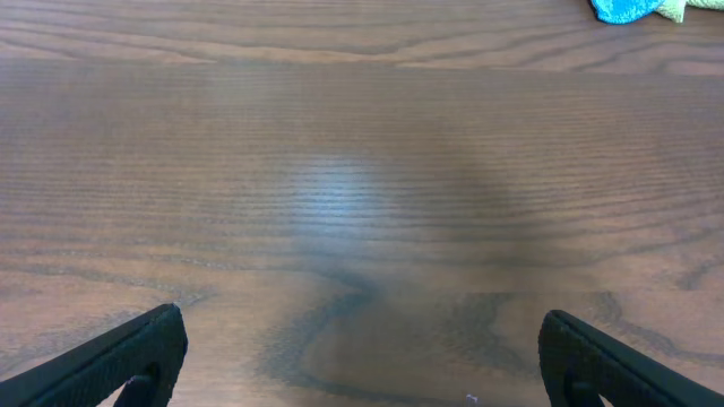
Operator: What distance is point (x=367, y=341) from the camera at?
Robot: approx. 181 mm
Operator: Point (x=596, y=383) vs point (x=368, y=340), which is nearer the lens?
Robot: point (x=596, y=383)
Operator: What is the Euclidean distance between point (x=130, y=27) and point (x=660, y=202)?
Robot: approx. 408 mm
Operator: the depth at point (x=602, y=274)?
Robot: approx. 204 mm
